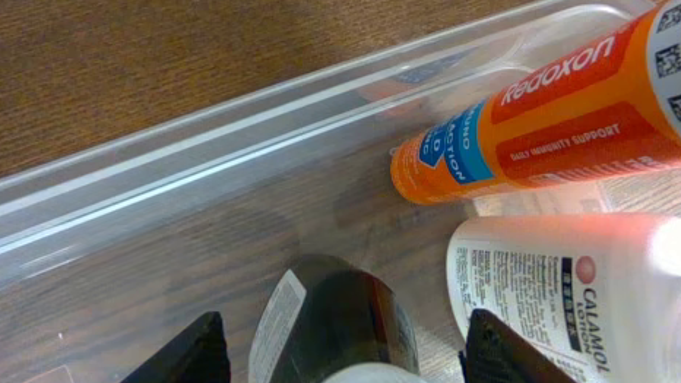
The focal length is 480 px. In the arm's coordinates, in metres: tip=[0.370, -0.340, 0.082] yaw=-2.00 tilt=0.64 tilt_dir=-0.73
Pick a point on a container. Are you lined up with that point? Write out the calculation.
Container: at (54, 269)
Going straight down, the gripper lands at: (297, 291)
Gap right in the image ~ -0.085 m
Gap up in the image ~ 0.008 m
Image right, in the arm's axes = (cos(yaw), sin(yaw)) = (cos(-2.00), sin(-2.00)) = (-0.416, -0.909)
Image up, in the arm's axes = (-sin(yaw), cos(yaw)) = (0.909, -0.416)
Move = gap right * image right + gap up * image up = -0.085 * (-0.416, -0.909) + 0.008 * (0.909, -0.416) = (0.043, 0.074) m
New position = tip + move = (0.370, -0.340) + (0.043, 0.074) = (0.413, -0.266) m
Length of the move = sqrt(0.043**2 + 0.074**2) = 0.086 m
Lined up (within 0.02 m)? 0.086 >= 0.02, so no
